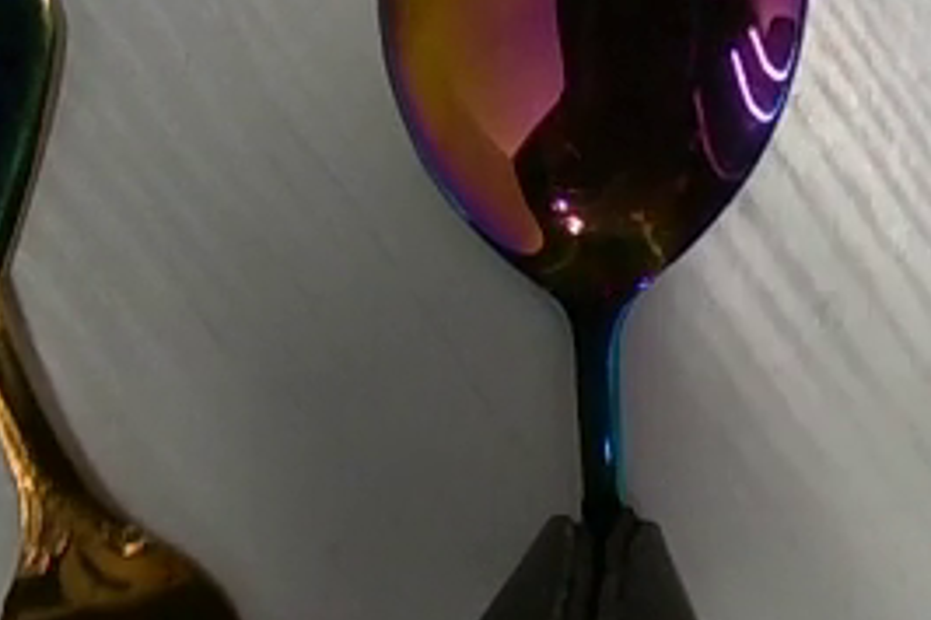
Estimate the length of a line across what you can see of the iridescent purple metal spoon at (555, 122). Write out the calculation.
Physical size ≈ 3.4 cm
Opposite edges: (407, 122), (775, 122)
Size in the image = 775 − 407 = 368 px
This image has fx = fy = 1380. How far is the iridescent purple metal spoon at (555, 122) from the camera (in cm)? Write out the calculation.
Distance = focal length × physical size ÷ size in the image = 1380 × 3.4 ÷ 368 = 12.8 cm
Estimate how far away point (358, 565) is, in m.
0.149
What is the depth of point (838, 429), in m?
0.151
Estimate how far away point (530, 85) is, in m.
0.124
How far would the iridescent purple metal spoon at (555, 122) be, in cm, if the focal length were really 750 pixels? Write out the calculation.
Distance = focal length × physical size ÷ size in the image = 750 × 3.4 ÷ 368 = 6.9 cm
